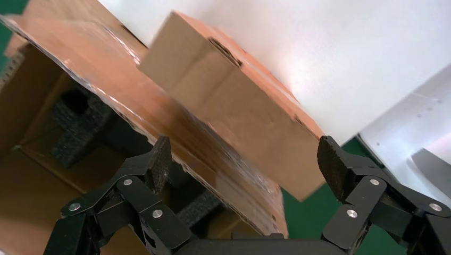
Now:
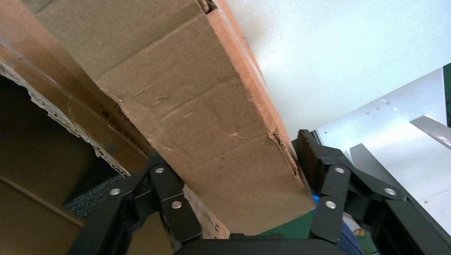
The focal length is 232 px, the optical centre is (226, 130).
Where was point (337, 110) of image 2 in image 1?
[368, 116]
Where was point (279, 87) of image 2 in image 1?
[309, 107]
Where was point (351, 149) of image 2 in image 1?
[413, 156]
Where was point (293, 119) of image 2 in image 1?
[329, 131]
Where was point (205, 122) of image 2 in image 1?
[248, 127]
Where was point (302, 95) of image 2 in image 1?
[331, 110]
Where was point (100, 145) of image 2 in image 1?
[187, 164]
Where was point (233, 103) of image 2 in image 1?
[262, 113]
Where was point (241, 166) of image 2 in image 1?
[276, 151]
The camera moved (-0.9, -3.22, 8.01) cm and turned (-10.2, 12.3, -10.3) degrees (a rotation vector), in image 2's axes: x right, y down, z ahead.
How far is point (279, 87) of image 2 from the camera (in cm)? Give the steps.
In image 1: (309, 107)
Lens distortion: small
With the camera's turn undone = (309, 107) rotated by (10.2, -12.3, 10.3) degrees = (264, 77)
Disparity in x = 264 - 279 = -15 px
Pixels from centre = 264 - 226 = 38 px
Depth = (focal length * move right - pixels from centre * move ahead) / disparity = (232 * (-0.9) - 38 * 8.01) / (-15) = (-208.8 - 304.38) / (-15) = -513.18 / (-15) = 34.2 cm
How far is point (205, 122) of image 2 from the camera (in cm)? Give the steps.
In image 1: (248, 127)
Lens distortion: small
With the camera's turn undone = (248, 127) rotated by (10.2, -12.3, 10.3) degrees = (202, 85)
Disparity in y = 85 - 122 = -37 px
Pixels from centre = 85 - 130 = -45 px
Depth = (focal length * move down - pixels from centre * move ahead) / disparity = (232 * (-3.22) - (-45) * 8.01) / (-37) = (-747.04 - (-360.45)) / (-37) = -386.59 / (-37) = 10.4 cm
